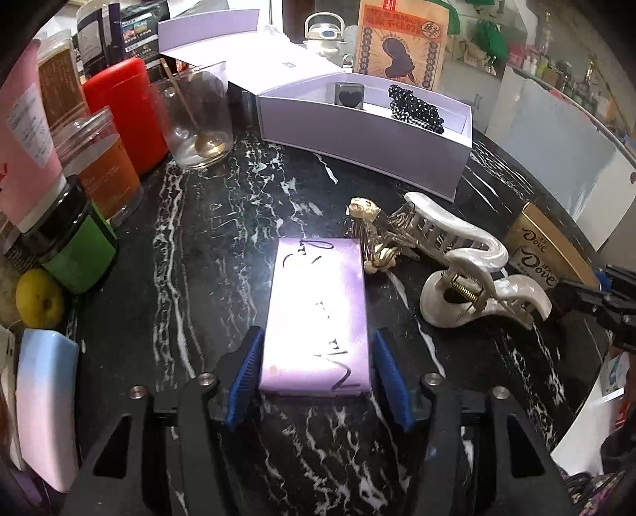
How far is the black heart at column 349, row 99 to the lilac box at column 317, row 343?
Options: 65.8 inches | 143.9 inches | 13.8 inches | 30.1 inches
13.8 inches
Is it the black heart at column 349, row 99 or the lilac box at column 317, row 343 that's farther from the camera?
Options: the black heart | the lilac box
the black heart
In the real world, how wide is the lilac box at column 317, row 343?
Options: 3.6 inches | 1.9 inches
1.9 inches
